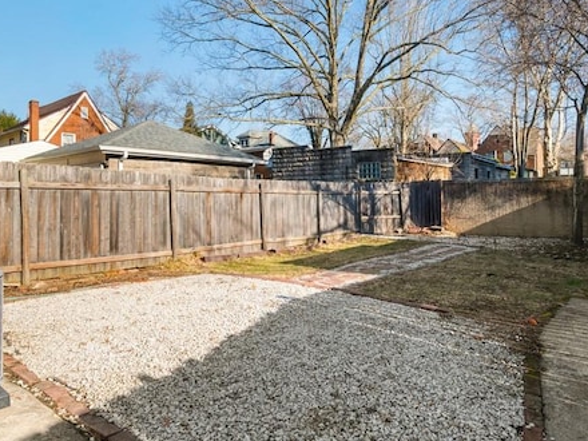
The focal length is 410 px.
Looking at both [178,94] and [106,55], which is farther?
[106,55]

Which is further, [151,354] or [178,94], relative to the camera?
[178,94]

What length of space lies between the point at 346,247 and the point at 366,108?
34.9ft

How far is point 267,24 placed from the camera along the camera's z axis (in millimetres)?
17272

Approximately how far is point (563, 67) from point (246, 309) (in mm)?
8944

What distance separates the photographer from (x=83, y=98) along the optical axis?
30.0 metres

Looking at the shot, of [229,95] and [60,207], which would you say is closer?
[60,207]

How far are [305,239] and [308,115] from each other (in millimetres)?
14408

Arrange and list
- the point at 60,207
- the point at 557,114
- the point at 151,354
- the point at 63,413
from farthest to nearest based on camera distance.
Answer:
1. the point at 557,114
2. the point at 60,207
3. the point at 151,354
4. the point at 63,413

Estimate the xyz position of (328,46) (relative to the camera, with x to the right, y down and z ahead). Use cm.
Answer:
(155, -787, 1823)

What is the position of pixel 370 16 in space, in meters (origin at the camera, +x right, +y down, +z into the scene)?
(3.37, -8.91, 17.48)

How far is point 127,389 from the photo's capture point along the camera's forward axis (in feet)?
9.89

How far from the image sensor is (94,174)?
7.36 metres

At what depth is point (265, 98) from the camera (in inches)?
711

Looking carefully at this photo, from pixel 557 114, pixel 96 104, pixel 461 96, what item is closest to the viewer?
pixel 461 96

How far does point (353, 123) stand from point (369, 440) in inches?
700

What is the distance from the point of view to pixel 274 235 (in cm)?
1090

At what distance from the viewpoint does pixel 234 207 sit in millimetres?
9818

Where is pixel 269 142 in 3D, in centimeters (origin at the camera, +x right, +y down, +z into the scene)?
(-200, -658, 3459)

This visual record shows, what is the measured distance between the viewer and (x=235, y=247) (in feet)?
32.3

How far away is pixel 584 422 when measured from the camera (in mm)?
2386

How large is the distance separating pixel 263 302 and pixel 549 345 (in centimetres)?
318

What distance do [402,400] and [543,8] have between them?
988 centimetres
